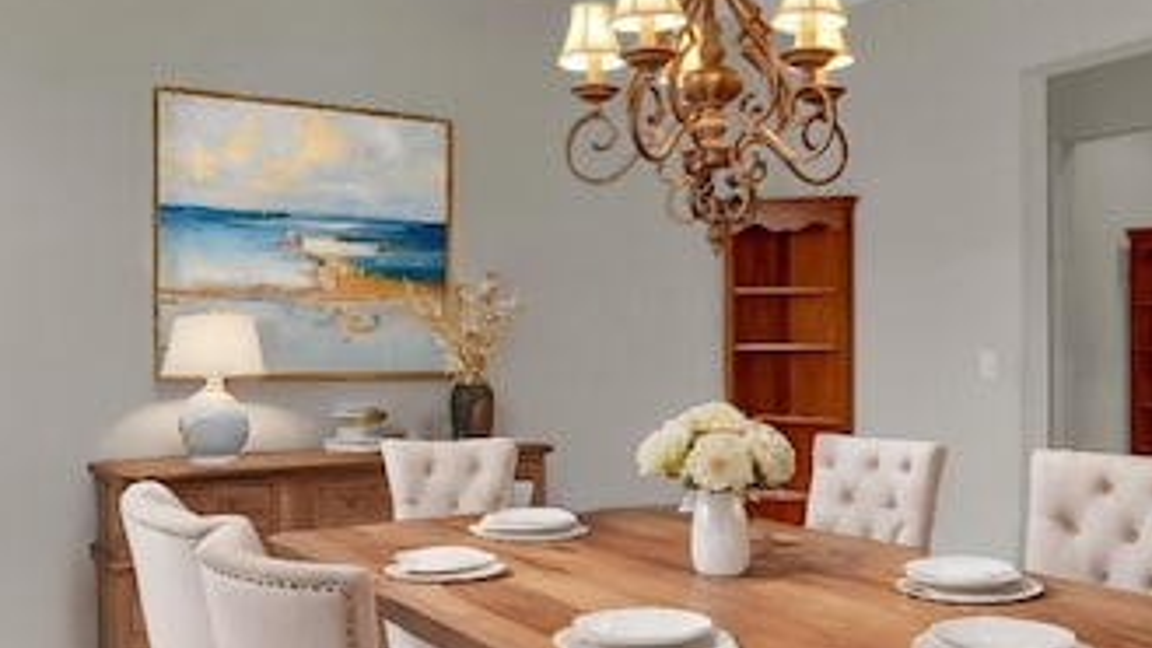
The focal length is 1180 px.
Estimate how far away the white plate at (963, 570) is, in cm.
213.7
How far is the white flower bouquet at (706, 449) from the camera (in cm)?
222.5
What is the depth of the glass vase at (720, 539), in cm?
229.3
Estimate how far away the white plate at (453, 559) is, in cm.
235.5
